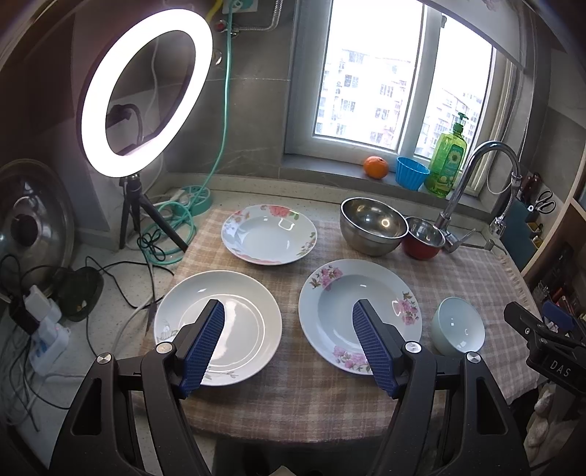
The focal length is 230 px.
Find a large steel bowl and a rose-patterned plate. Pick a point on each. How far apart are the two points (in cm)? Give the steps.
Large steel bowl: at (361, 215), depth ≈ 47.1 cm
Rose-patterned plate: at (269, 235), depth ≈ 45.9 cm
Difference across the image ≈ 20.1 cm
Depth difference = 47.1 - 45.9 = 1.2 cm
Straight-line distance = √(difference across the image² + depth difference²) = √(20.1² + 1.2²) = 20.1 cm
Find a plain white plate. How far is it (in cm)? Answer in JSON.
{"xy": [249, 341], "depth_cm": 28.9}
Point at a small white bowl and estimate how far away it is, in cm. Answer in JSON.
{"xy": [456, 324], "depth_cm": 29.3}
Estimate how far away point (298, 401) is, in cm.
23.8
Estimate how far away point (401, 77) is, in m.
0.49
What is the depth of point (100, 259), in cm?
39.2
